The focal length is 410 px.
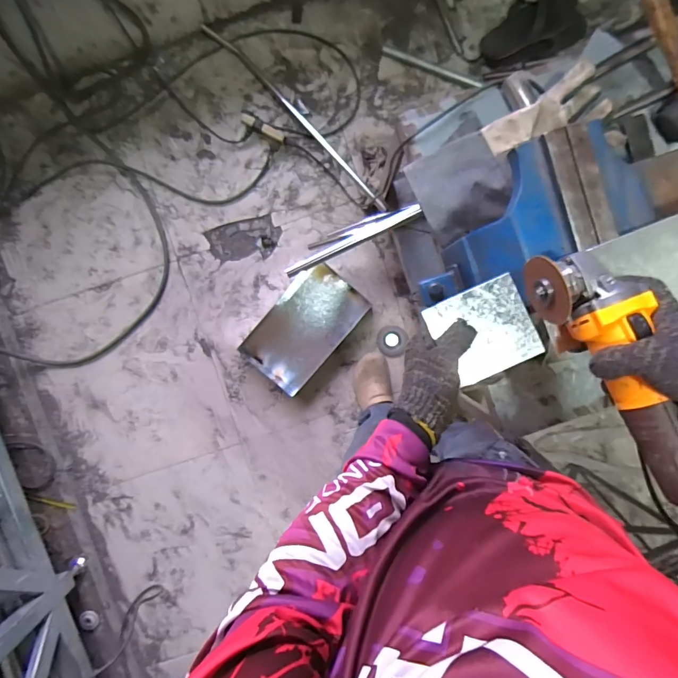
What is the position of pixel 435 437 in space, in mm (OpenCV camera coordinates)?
(104, 106, 446)

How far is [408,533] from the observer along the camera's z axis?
1.230 ft

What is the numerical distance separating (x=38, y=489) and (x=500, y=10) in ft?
6.446

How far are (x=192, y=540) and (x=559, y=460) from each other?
117.3 centimetres

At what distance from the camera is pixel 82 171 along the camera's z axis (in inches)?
47.73

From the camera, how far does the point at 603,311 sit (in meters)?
0.405

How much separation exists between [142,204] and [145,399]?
1.927 ft

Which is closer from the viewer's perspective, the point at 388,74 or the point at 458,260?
the point at 458,260

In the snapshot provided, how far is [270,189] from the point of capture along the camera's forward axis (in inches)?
48.43

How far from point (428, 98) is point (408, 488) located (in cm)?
120.4

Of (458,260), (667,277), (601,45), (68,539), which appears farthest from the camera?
(68,539)

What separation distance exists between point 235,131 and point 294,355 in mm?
687

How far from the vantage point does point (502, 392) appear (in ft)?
2.457

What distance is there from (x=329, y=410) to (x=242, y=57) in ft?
3.504

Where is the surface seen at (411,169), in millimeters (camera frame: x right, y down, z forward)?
(126, -294, 715)

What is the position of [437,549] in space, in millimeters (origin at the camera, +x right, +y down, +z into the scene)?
(79, 168, 330)

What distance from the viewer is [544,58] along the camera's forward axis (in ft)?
3.910

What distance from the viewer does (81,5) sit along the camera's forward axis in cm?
99.0

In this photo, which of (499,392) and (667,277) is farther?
(499,392)

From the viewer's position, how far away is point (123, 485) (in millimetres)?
1266

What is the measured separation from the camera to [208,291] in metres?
1.254

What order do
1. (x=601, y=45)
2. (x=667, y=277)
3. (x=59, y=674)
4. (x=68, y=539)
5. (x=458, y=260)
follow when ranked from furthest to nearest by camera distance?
(x=68, y=539), (x=59, y=674), (x=601, y=45), (x=458, y=260), (x=667, y=277)
